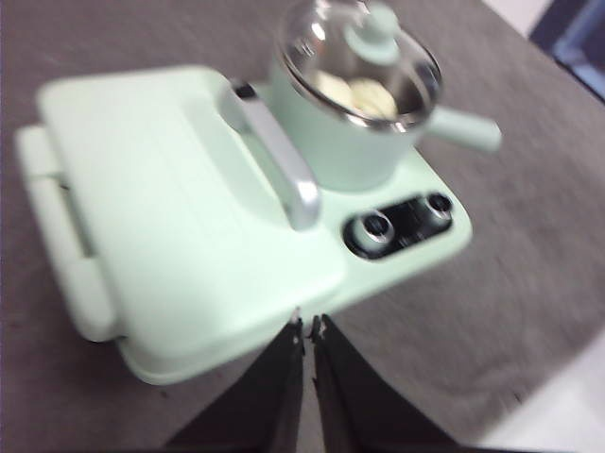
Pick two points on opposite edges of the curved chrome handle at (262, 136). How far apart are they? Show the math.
Physical span: about 13.4 cm
Edges: (230, 86), (316, 221)
Span in the image = sqrt((316 - 230)^2 + (221 - 86)^2) = 160 px
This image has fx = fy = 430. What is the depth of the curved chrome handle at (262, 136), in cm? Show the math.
Depth = focal length * physical span / span in the image = 430 * 13.4 / 160 = 36.0 cm
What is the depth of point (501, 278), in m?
0.483
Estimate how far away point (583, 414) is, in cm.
41.5
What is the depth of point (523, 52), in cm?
82.6
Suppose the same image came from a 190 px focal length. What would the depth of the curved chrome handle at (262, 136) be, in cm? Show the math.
Depth = focal length * physical span / span in the image = 190 * 13.4 / 160 = 15.9 cm
